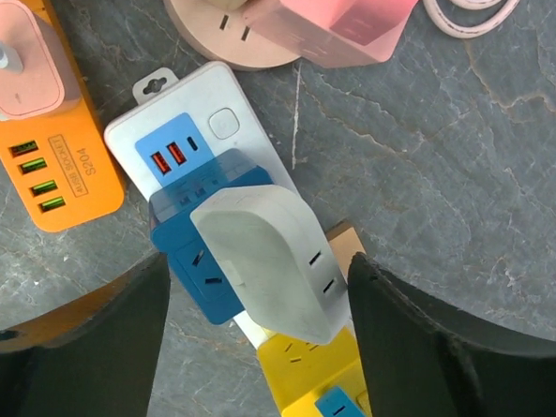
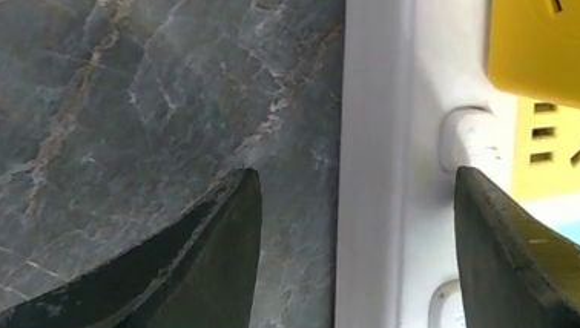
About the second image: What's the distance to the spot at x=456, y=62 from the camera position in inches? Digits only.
5.5
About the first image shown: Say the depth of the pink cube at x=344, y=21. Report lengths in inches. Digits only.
5.7
